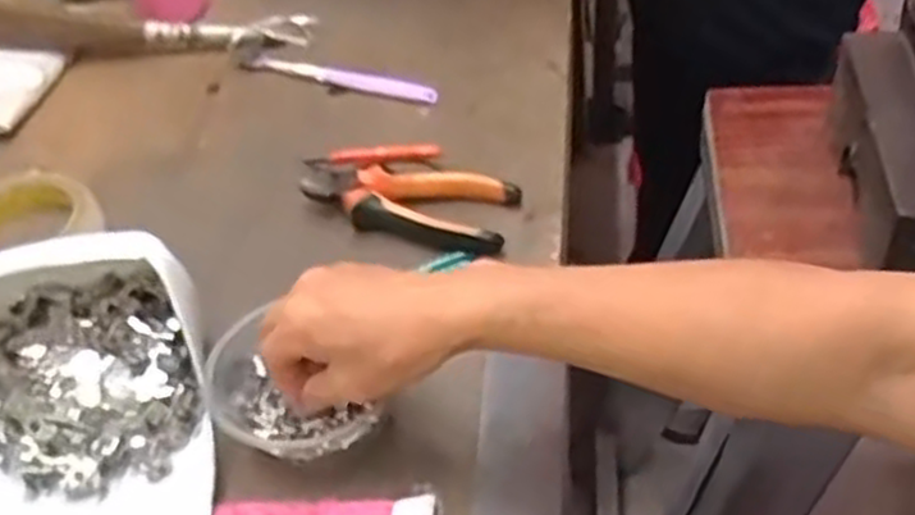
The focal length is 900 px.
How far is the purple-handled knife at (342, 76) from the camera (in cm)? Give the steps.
Edge pixels: (245, 61), (438, 98)
Actual span parallel to the image plane ≈ 16.1 cm
Span in pixels = √((438 - 245)² + (98 - 61)²) = 197 px
Distance = focal length × actual span / span in pixels = 900 × 16.1 / 197 = 73.6 cm
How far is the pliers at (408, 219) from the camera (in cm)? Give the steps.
Edge pixels: (304, 170), (516, 206)
Actual span parallel to the image plane ≈ 15.1 cm
Span in pixels = √((516 - 304)² + (206 - 170)²) = 215 px
Distance = focal length × actual span / span in pixels = 900 × 15.1 / 215 = 63.2 cm
